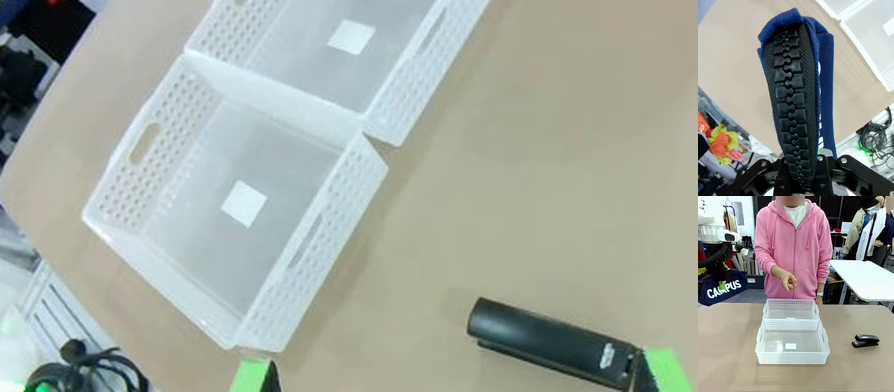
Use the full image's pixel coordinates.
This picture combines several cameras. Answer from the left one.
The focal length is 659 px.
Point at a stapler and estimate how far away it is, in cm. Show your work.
Location: (546, 343)
Endpoints: (544, 367), (558, 322)
Apparent size = sqrt((558 - 544)**2 + (367 - 322)**2) = 47 px
True size ~ 3.2 cm
Distance from the camera = focal length * true size / apparent size = 659 * 3.2 / 47 = 44.9 cm
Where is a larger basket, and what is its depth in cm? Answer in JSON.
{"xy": [312, 264], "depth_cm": 54.3}
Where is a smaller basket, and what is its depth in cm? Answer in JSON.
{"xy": [410, 80], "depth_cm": 56.7}
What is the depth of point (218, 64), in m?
0.633
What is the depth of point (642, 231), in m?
0.477
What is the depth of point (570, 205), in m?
0.509
